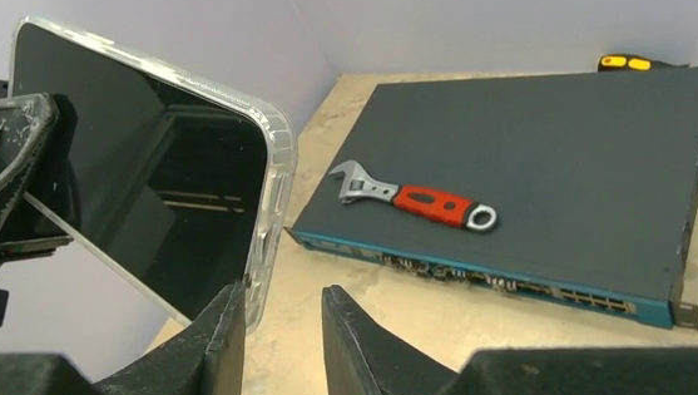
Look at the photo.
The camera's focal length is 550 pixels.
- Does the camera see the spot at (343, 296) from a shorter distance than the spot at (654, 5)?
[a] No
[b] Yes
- b
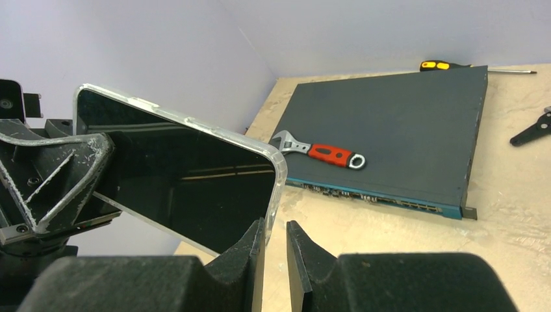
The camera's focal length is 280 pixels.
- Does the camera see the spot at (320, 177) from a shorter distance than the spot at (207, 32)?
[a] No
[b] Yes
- b
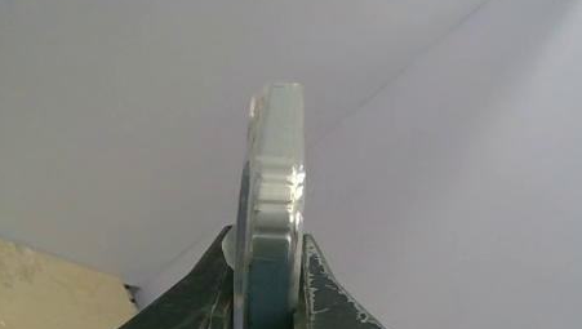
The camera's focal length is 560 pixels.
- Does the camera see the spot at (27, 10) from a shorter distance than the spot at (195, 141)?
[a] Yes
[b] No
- a
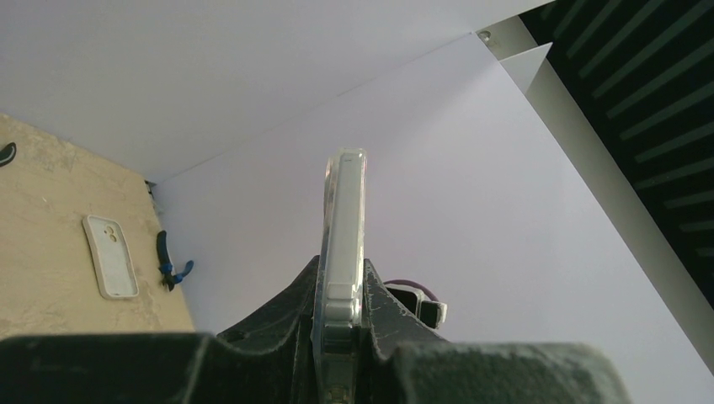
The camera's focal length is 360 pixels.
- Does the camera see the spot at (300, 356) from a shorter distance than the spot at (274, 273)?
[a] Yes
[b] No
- a
